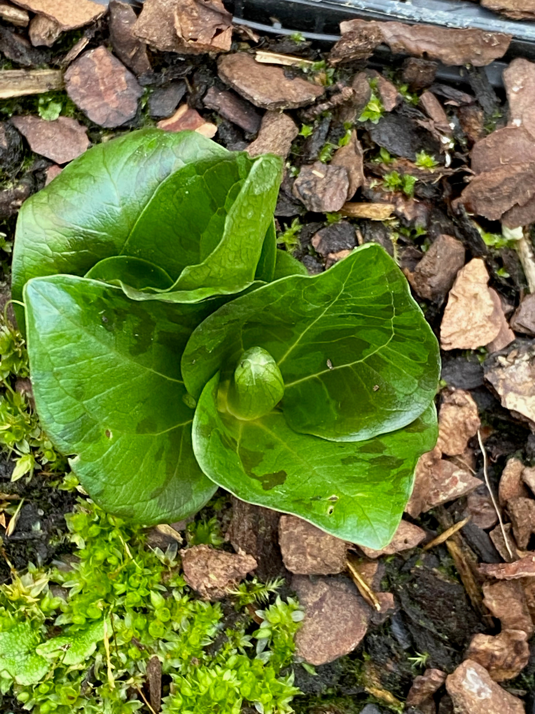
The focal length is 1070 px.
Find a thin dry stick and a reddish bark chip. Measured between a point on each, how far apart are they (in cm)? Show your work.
Thin dry stick: at (493, 495), depth ~ 26.2 cm
Reddish bark chip: at (266, 83), depth ~ 26.6 cm
Gap across the image ~ 11.6 cm
Depth gap = 26.6 - 26.2 = 0.4 cm
Total distance = sqrt(gap across the image**2 + depth gap**2) = sqrt(11.6**2 + 0.4**2) = 11.6 cm
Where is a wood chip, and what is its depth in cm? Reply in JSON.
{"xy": [470, 310], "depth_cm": 26.3}
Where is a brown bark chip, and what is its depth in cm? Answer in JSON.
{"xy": [446, 43], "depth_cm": 27.3}
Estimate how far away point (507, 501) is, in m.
0.260
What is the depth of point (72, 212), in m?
0.225
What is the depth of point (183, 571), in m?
0.252
